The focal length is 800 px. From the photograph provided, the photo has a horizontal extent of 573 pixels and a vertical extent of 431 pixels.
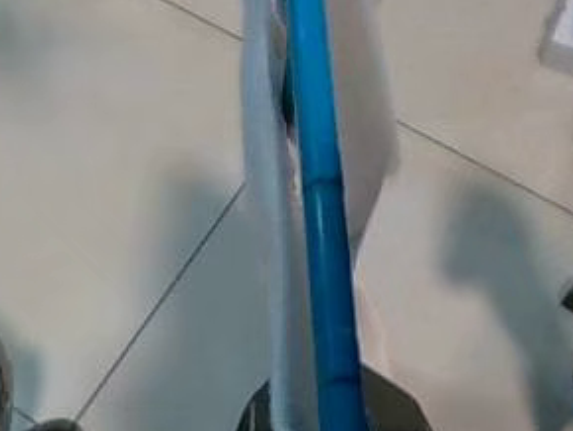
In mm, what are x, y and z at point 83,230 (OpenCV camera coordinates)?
(-240, 18, 935)

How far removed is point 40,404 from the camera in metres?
0.855

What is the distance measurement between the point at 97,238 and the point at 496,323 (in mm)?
465

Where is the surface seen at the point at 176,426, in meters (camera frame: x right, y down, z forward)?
(-0.119, 0.227, 0.844)

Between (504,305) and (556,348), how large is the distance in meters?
0.071

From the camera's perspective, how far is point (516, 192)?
0.944m

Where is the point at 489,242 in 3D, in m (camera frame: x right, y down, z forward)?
(0.230, 0.031, 0.920)

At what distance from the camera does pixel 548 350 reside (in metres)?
0.865

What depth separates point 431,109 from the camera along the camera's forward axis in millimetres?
989

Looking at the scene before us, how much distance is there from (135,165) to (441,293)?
0.391 m

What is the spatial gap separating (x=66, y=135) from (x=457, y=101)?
480 mm

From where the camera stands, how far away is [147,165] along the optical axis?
3.162 feet

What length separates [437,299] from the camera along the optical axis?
0.891 metres

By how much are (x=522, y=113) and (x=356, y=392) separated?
3.162 feet

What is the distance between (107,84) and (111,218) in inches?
7.25

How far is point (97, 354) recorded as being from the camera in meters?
0.875

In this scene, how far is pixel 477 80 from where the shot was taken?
1.005 meters

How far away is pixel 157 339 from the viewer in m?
0.880
